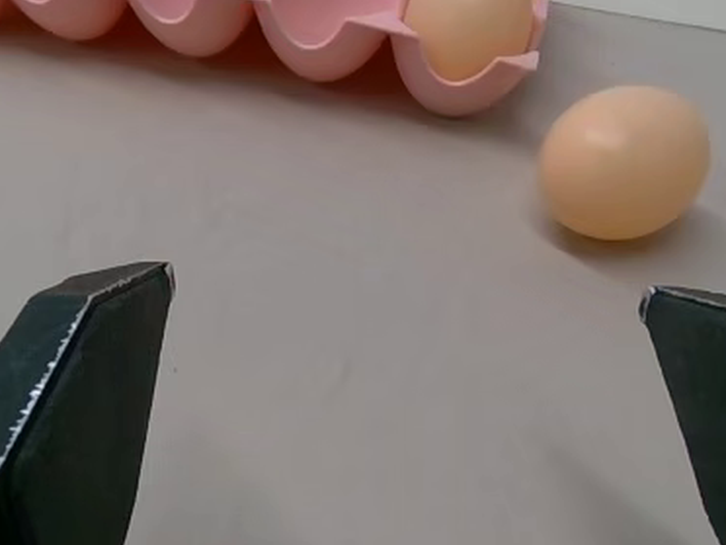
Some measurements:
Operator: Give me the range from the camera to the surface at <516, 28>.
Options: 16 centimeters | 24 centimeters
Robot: 24 centimeters
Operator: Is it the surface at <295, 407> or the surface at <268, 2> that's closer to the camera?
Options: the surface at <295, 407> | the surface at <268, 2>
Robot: the surface at <295, 407>
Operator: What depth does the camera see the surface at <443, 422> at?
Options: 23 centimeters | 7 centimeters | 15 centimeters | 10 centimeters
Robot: 15 centimeters
